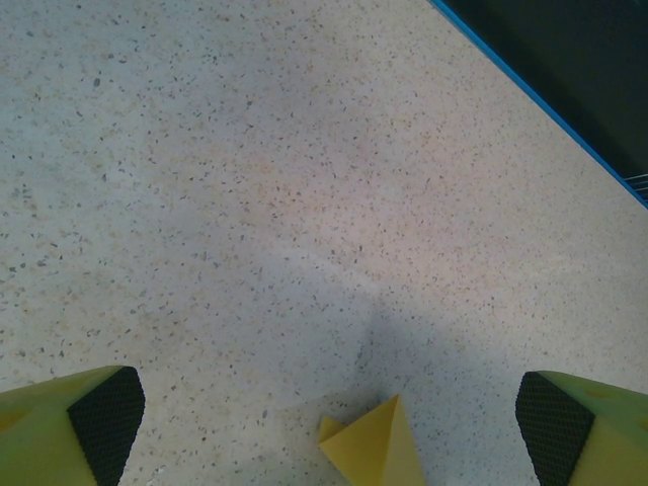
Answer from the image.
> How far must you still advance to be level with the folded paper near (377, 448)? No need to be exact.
For the fingertips to be even with the folded paper near (377, 448), the arm must advance 0.11 m.
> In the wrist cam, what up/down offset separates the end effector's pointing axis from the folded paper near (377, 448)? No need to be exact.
In the wrist camera image, the vertical offset of the folded paper near (377, 448) from the gripper's pointing line is 0.17 m down.
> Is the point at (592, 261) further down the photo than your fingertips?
No.
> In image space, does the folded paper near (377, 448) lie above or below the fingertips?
The folded paper near (377, 448) appears below the fingertips in the frame.
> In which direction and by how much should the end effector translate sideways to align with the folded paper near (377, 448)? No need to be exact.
Laterally, the folded paper near (377, 448) lies away from the gripper tips by 0.03 m to the right.
